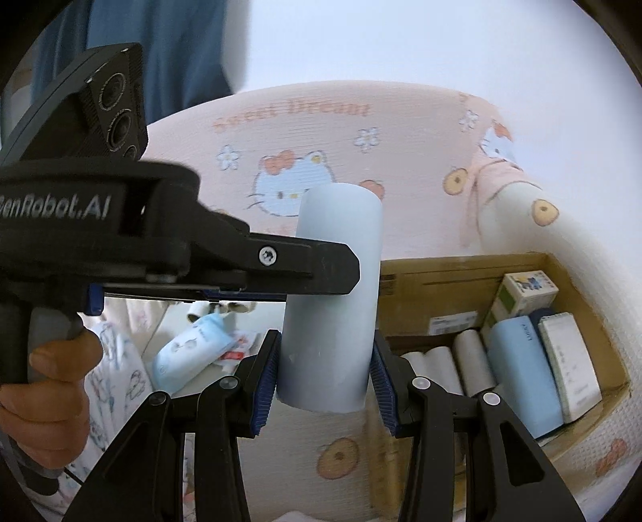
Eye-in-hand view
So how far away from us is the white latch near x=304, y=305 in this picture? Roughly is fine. white latch not found
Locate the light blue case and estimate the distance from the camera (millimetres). x=522, y=369, 189 mm
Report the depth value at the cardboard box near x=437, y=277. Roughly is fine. approximately 269 mm
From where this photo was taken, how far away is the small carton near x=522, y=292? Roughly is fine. approximately 228 mm
